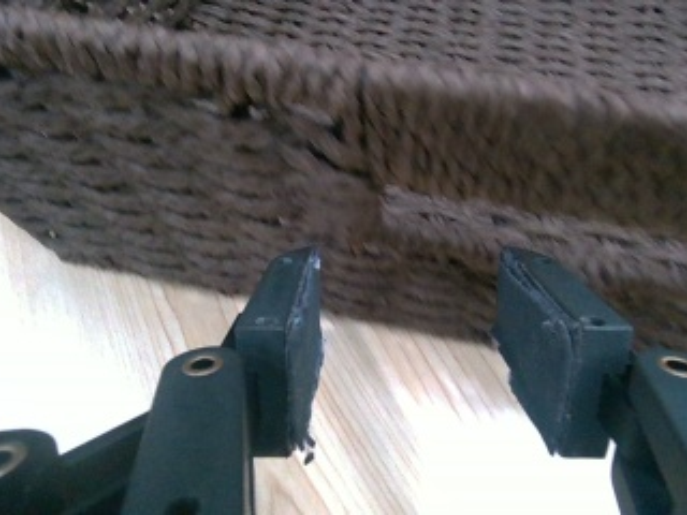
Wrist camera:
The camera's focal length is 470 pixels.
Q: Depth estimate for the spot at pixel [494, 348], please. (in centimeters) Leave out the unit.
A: 17.3
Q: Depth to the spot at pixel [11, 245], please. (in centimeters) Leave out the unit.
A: 21.4
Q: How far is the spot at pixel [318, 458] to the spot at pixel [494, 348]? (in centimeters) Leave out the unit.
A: 7.5
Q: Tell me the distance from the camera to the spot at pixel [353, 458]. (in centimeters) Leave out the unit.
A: 15.9
